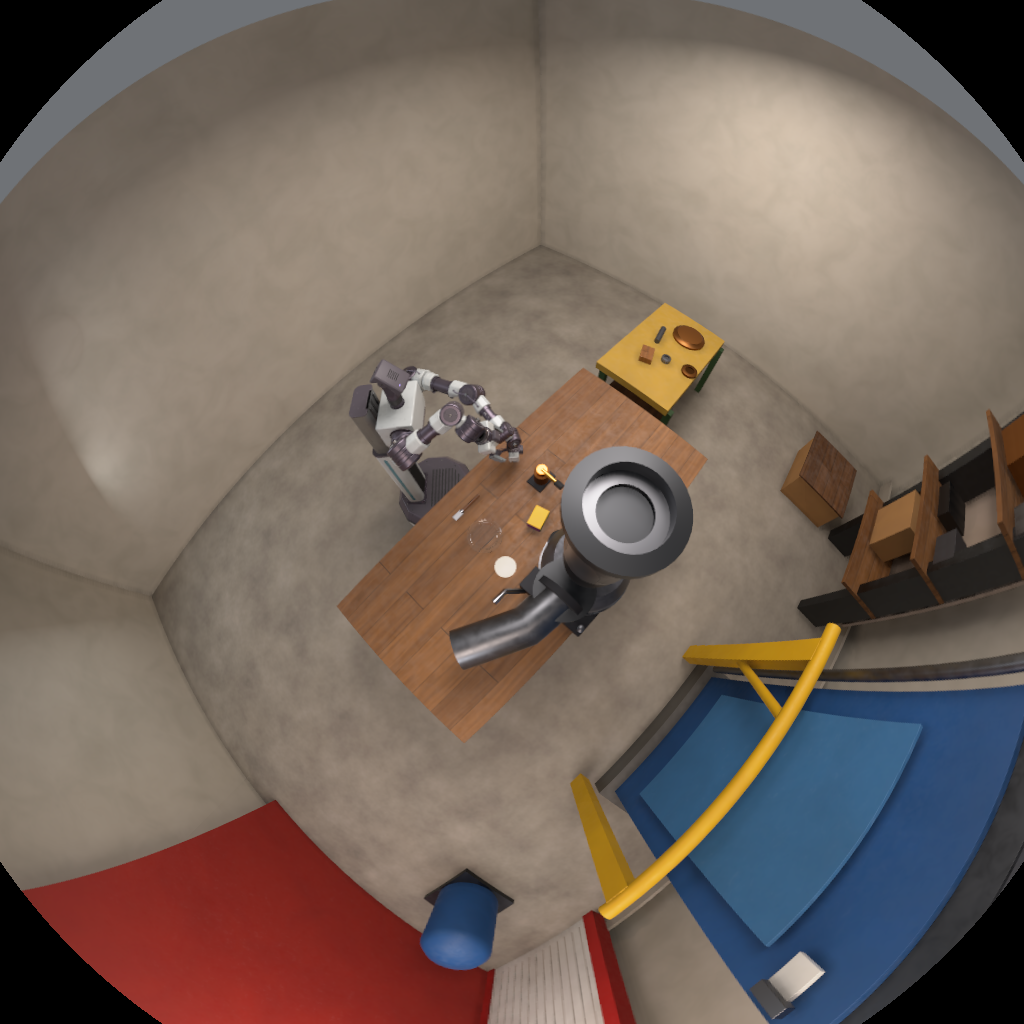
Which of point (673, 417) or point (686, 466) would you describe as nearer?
point (686, 466)

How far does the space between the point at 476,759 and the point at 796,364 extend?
425.6cm

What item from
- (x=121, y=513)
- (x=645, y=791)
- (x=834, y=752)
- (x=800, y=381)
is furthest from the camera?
(x=800, y=381)

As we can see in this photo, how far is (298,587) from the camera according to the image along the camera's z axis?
2.519 m

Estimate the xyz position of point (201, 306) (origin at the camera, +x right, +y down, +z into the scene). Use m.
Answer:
(-2.093, -1.385, 1.625)

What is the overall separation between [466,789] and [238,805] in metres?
1.840

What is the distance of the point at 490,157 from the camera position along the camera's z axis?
2348mm

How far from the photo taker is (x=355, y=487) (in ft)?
9.109

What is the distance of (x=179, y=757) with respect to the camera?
1.530 meters

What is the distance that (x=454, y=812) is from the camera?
1.943m

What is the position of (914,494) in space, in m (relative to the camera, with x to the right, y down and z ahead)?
(2.616, -0.114, 1.407)

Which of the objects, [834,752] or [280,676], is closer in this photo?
[834,752]

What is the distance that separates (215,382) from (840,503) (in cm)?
499.7

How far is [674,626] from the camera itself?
7.608ft

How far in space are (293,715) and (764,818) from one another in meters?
2.913

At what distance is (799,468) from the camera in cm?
243.3

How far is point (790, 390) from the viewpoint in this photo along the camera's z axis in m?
2.895

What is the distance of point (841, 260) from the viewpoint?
1573 millimetres

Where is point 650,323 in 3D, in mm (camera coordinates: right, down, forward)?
(1049, -1427, 2451)

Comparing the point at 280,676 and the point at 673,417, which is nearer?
the point at 280,676

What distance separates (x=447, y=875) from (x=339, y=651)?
1.883 meters

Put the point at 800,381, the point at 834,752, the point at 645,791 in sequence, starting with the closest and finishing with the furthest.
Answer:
the point at 834,752 → the point at 645,791 → the point at 800,381

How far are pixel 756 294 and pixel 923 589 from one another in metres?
2.730
